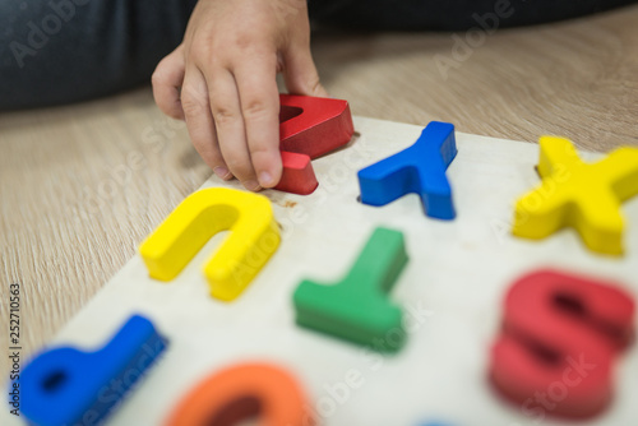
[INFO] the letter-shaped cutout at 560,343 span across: 3.0 cm
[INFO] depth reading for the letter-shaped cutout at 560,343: 22.1 cm
